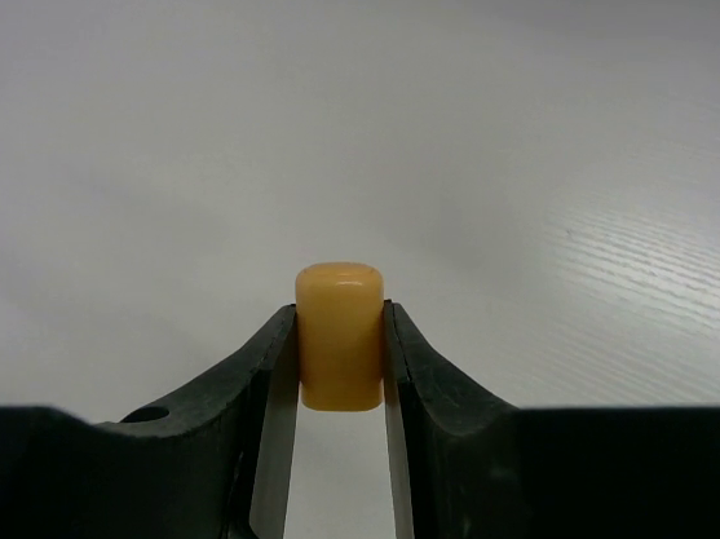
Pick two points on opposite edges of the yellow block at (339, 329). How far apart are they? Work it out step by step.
True size: about 4.2 cm
Edges: (339, 263), (339, 410)
Size in pixels = 410 - 263 = 147 px
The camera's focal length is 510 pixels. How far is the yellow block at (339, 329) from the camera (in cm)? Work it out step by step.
Distance from the camera = focal length * true size / size in pixels = 510 * 4.2 / 147 = 14.6 cm
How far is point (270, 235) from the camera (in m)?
0.348
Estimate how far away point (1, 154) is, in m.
0.426
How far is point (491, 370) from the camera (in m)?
0.297
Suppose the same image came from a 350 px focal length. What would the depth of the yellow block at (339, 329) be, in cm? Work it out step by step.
Distance from the camera = focal length * true size / size in pixels = 350 * 4.2 / 147 = 10.0 cm
